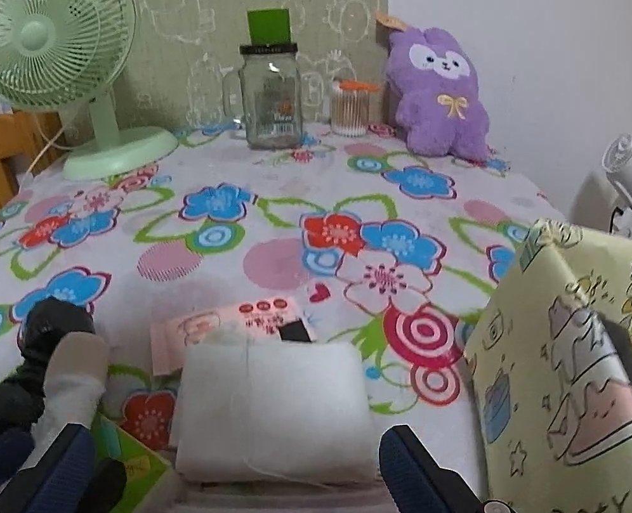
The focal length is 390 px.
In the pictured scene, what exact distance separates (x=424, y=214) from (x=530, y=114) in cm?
44.8

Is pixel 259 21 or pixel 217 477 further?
pixel 259 21

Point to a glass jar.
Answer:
[271,97]

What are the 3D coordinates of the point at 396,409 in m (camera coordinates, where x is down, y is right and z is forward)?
(0.075, 0.043, 0.185)

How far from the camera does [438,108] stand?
1.540 ft

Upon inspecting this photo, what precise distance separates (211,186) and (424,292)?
246mm

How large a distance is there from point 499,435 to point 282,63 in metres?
0.43

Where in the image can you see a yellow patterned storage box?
(577, 396)

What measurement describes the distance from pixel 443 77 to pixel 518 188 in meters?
0.17

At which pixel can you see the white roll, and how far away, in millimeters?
(276, 411), 156 millimeters

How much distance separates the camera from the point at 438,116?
0.47 metres

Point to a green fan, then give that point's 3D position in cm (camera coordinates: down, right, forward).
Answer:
(56,46), at (-24.2, -25.4, 30.7)

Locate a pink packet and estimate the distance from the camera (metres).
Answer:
(233, 325), 0.216 metres

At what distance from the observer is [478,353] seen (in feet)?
0.60

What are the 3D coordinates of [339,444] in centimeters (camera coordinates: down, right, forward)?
(7.7, 1.2, 15.0)

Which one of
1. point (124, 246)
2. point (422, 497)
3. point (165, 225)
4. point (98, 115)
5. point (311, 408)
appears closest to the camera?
point (422, 497)

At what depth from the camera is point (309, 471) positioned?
5.64 inches

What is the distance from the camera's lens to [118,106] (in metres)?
0.56

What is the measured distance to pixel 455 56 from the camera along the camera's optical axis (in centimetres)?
48.8

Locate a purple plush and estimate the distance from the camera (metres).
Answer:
[443,92], 0.468 metres

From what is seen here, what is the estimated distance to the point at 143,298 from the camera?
0.25 metres

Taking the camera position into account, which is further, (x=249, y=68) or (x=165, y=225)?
(x=249, y=68)

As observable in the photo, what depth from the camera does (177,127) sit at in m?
0.60
